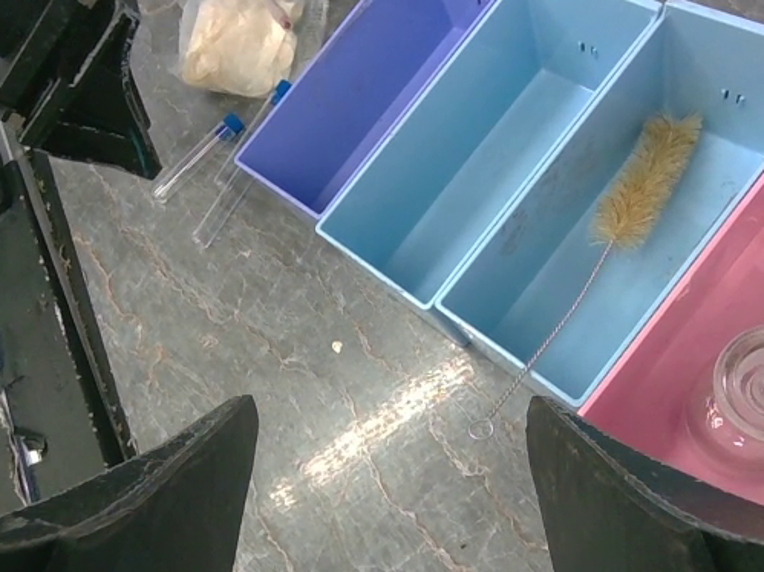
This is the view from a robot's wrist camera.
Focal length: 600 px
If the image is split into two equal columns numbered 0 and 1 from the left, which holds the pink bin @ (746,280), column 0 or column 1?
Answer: column 1
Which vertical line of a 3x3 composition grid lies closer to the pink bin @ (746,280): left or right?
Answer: right
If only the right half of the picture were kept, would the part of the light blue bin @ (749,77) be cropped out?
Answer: no
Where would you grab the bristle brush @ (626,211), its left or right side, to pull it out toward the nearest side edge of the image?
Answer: right
